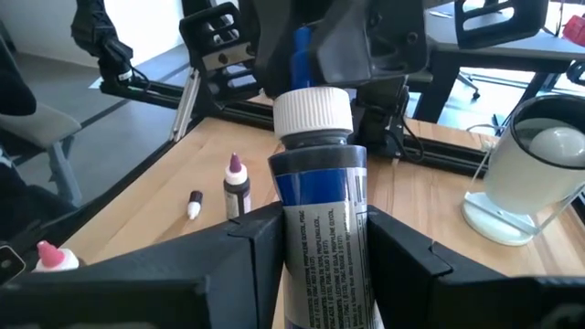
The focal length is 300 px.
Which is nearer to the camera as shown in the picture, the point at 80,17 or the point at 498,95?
the point at 80,17

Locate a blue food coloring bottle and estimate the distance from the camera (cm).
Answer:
(319, 219), 8.9 cm

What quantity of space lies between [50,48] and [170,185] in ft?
12.37

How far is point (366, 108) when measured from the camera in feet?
1.84

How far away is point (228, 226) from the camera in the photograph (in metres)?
0.07

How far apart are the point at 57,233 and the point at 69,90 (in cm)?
293.2

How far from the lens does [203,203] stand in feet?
1.52

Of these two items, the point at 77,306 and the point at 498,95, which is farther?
the point at 498,95

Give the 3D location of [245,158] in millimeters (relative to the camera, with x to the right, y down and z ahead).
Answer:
(-99, -12, 562)

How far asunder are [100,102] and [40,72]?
1020 mm

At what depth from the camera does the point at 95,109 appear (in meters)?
2.42

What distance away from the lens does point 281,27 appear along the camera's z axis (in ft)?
0.33

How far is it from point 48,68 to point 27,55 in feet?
1.77

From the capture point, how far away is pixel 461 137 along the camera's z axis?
66.0cm

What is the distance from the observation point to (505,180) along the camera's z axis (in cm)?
39.9

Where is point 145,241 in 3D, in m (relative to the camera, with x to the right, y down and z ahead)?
(-0.205, 0.103, 0.397)

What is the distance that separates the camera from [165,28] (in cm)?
333.7

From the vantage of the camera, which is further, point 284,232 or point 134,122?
point 134,122
